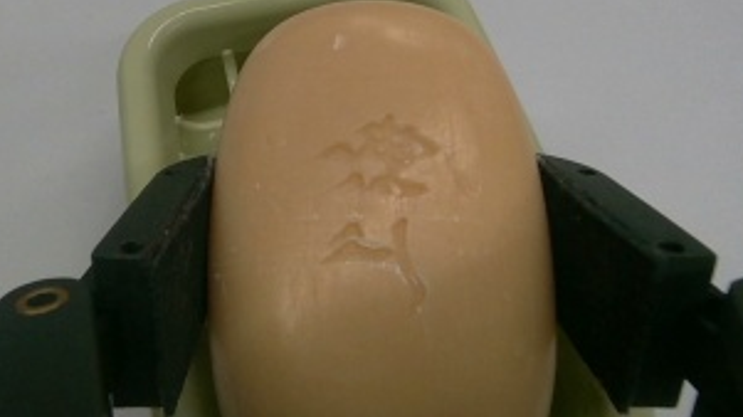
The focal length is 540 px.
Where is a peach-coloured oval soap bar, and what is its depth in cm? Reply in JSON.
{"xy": [383, 319], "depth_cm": 7.0}
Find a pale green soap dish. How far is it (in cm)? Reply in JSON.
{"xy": [191, 45], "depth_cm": 13.0}
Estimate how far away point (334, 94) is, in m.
0.08
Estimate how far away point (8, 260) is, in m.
0.13
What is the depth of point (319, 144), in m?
0.08
